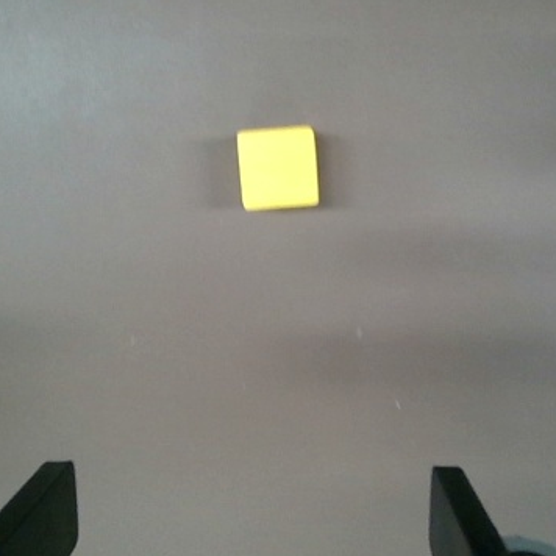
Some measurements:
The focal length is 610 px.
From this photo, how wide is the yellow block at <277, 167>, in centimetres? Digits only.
5.2

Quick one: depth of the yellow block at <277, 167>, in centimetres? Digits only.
38.8

